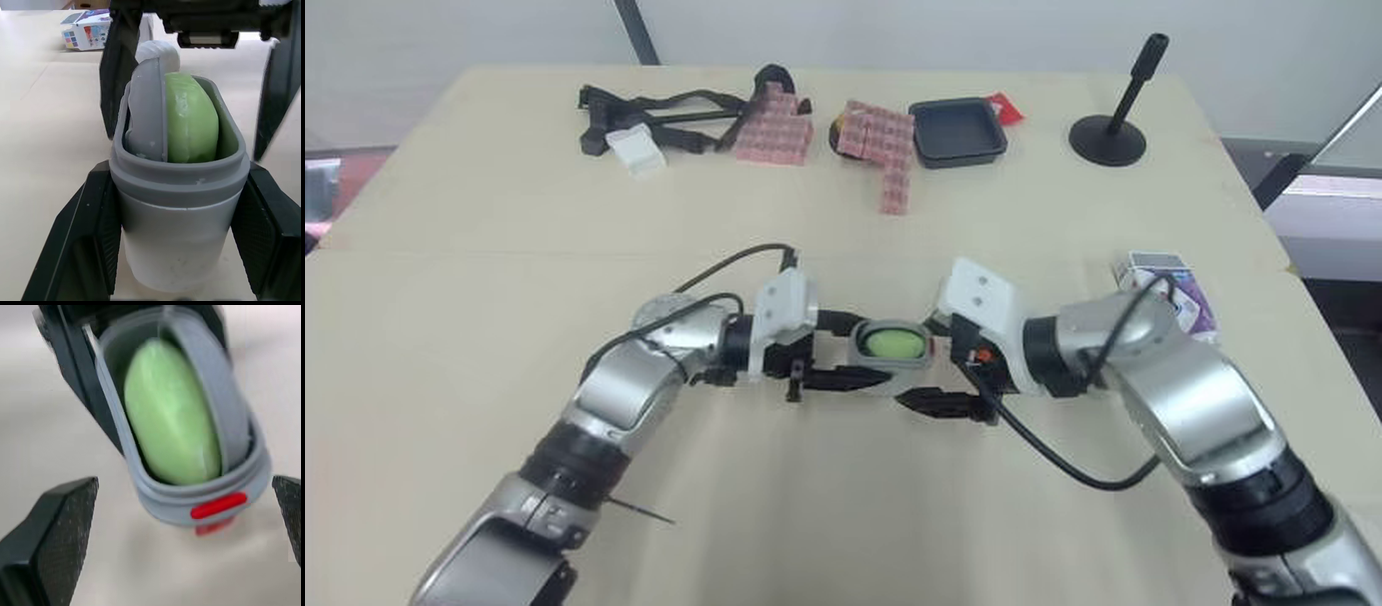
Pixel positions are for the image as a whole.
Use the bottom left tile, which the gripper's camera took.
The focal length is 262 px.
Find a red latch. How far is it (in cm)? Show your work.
Position in the image: (216, 505)
Opposite edges: (191, 515), (245, 495)
Size in the image = sqrt((245 - 191)**2 + (515 - 495)**2) = 58 px
Actual size ~ 1.9 cm
Depth = focal length * actual size / size in the image = 262 * 1.9 / 58 = 8.6 cm
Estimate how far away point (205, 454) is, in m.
0.077
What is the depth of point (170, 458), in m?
0.080
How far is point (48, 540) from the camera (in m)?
0.062
